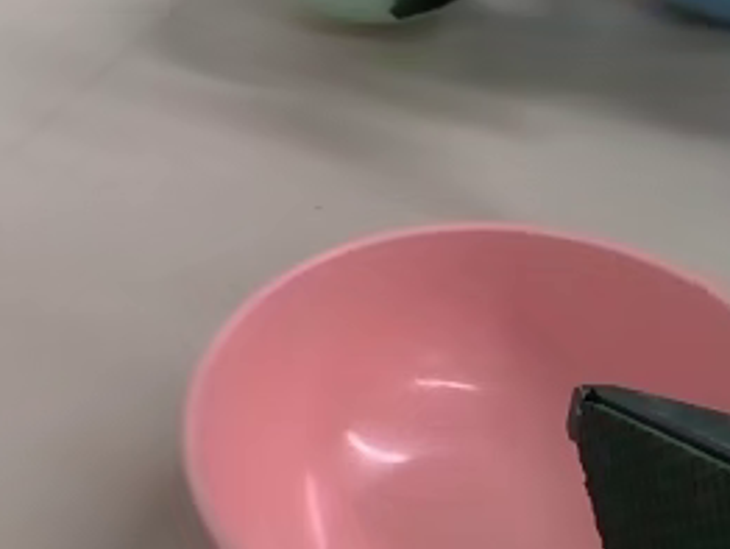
From where the camera stands, is pixel [196, 107] or pixel [235, 369] closer?
pixel [235, 369]
Does the camera see the pink bowl at pixel [511, 466] at a greater distance than pixel [369, 199]? Yes or no?
no
Tell me the distance from the viewpoint to pixel [319, 402]. Use cm. Digits only.
28.3
Where along the depth axis is pixel [349, 48], counting from the camera in cm? Digits only.
47.9
